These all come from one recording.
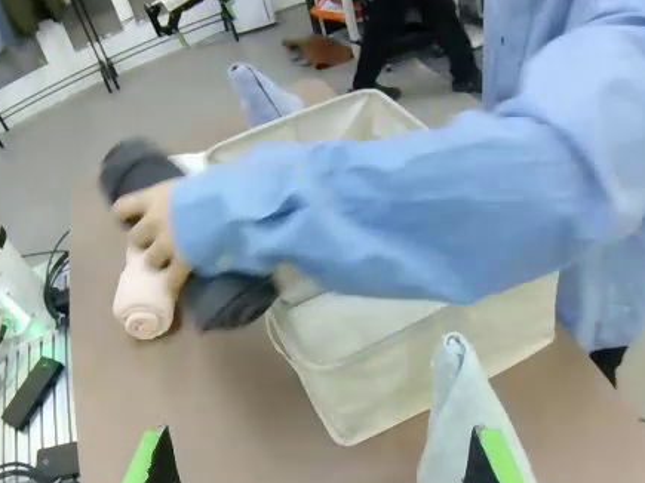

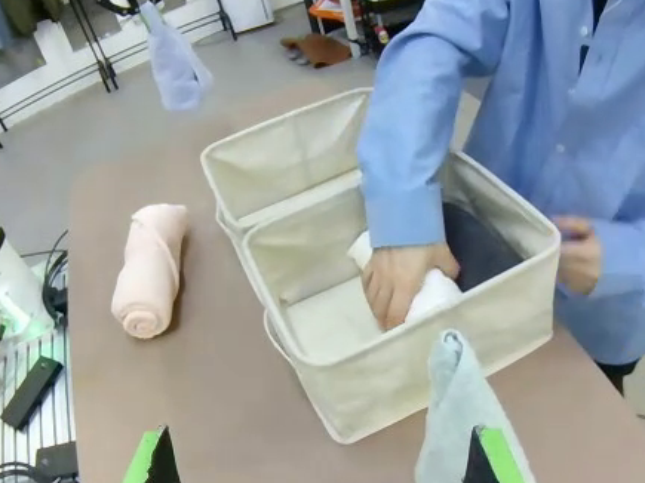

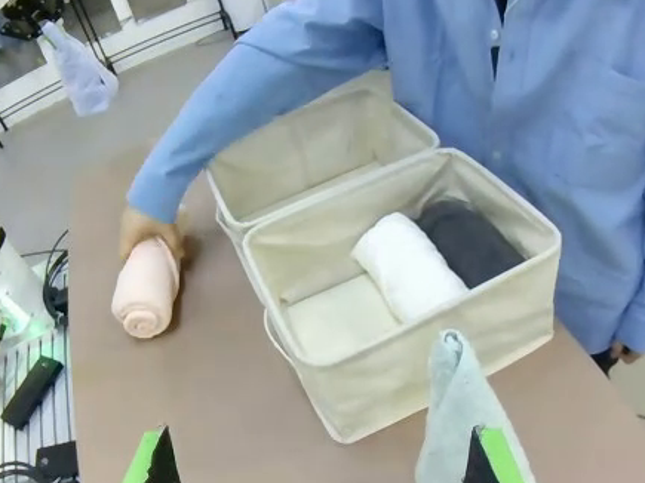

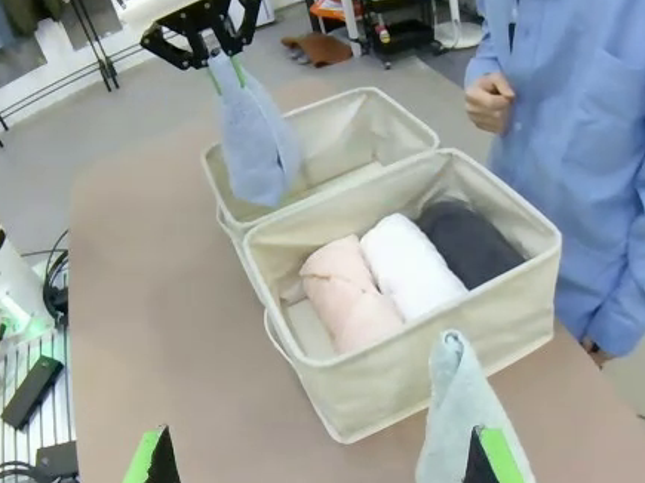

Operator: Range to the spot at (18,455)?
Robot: 76 cm
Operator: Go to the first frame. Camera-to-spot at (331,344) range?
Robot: 63 cm
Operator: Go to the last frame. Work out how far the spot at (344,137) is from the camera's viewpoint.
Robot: 83 cm
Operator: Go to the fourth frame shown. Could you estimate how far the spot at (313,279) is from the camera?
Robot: 61 cm
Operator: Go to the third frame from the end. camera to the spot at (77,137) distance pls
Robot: 338 cm
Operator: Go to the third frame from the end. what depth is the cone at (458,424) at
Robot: 36 cm
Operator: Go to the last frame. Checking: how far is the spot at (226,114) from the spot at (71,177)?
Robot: 277 cm
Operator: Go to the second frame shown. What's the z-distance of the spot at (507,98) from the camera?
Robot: 61 cm
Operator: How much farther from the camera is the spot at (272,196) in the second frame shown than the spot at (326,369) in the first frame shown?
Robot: 40 cm
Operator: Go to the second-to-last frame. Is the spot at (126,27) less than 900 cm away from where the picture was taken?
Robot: yes
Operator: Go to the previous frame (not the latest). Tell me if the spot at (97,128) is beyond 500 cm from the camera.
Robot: no
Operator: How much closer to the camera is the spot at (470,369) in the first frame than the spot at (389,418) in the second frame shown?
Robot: 18 cm
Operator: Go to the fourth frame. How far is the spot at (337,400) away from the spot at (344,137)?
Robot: 47 cm
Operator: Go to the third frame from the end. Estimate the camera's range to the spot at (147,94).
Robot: 360 cm
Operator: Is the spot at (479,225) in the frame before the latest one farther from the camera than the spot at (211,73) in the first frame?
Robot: no
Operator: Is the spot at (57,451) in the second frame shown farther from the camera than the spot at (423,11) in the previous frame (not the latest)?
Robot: yes
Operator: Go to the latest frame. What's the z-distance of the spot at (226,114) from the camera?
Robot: 56 cm
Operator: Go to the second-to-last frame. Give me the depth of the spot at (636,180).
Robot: 51 cm
